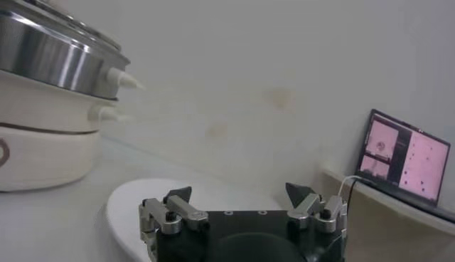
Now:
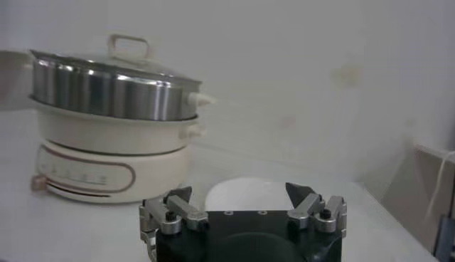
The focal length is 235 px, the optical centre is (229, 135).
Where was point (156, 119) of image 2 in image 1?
[60, 85]
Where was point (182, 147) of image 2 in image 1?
[90, 131]
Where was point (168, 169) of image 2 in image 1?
[65, 153]
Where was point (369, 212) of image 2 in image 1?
hidden
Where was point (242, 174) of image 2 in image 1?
[160, 177]
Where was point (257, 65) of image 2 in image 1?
[194, 68]
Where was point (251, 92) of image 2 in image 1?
[184, 94]
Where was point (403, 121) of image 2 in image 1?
[316, 146]
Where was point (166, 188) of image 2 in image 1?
[57, 178]
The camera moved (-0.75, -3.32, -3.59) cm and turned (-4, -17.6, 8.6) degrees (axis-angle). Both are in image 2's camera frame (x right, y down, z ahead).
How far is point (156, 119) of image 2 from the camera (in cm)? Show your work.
Same point in image 1: (60, 85)
Lens distortion: small
Corrected for the turn = (60, 85) rotated by (4, 17.6, -8.6) degrees = (145, 94)
Shift in y = 94 - 119 = -25 px
Pixels from centre = 94 - 135 = -41 px
Depth = (focal length · move down - pixels from centre · move ahead) / shift = (235 · (-3.32) - (-41) · (-3.59)) / (-25) = (-780.2 - 147.19) / (-25) = -927.39 / (-25) = 37.1 cm
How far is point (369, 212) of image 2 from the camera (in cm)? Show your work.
Same point in image 1: hidden, so can't triangulate
Depth ≈ 52.7 cm
